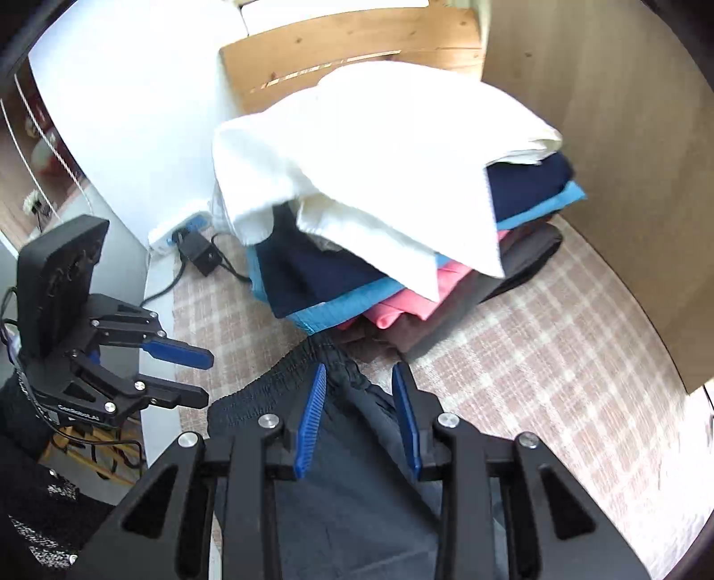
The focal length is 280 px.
depth of the waistband near (x=277, y=379) - 10 inches
further back: the surface at (x=152, y=428) or the surface at (x=390, y=533) - The surface at (x=152, y=428)
viewer distance to the surface at (x=419, y=284) - 5 inches
depth margin the surface at (x=168, y=163) over the surface at (x=576, y=381) - 5 inches
